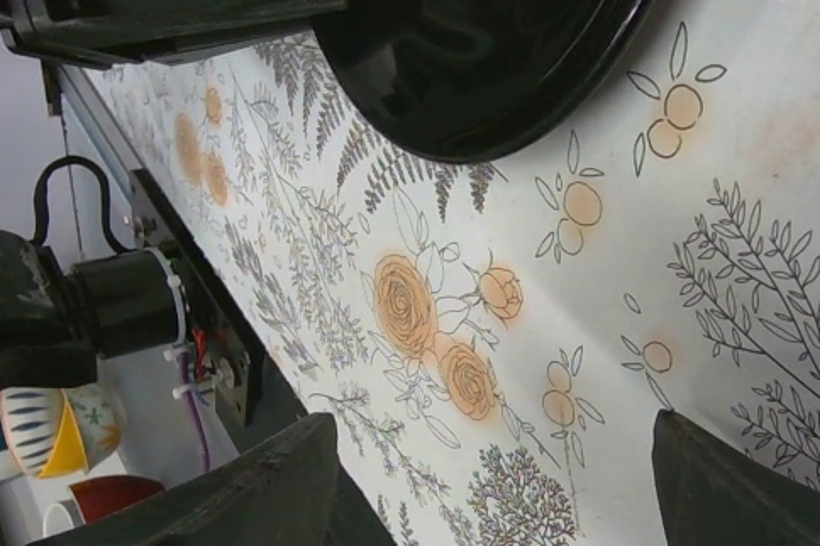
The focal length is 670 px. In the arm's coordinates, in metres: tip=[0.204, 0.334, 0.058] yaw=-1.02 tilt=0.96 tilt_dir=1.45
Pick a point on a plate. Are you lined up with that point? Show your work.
Plate: pixel (475, 33)
Going straight down, the gripper lands at: (618, 377)
Gap right in the image ≈ -0.045 m
Gap up in the image ≈ 0.087 m
Image right, in the arm's axes = (cos(yaw), sin(yaw)) = (cos(-1.02), sin(-1.02)) = (0.523, -0.852)
Image up, in the arm's axes = (-sin(yaw), cos(yaw)) = (0.852, 0.523)
Move = gap right · image right + gap up · image up = -0.045 · (0.523, -0.852) + 0.087 · (0.852, 0.523) = (0.051, 0.084) m
New position = tip + move = (0.204, 0.334) + (0.051, 0.084) = (0.255, 0.418) m
Distance to move = √(0.051² + 0.084²) = 0.098 m
Lined up (within 0.02 m)? 0.098 ≥ 0.02, so no
